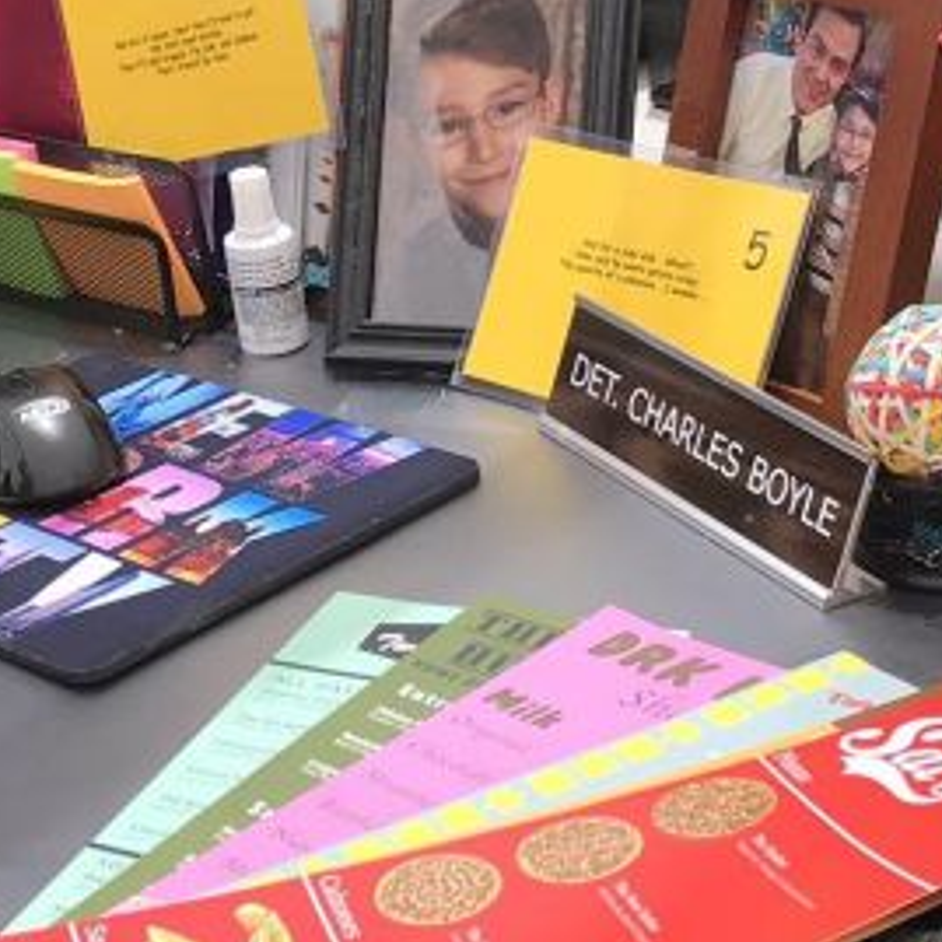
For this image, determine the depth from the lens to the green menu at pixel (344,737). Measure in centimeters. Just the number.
122
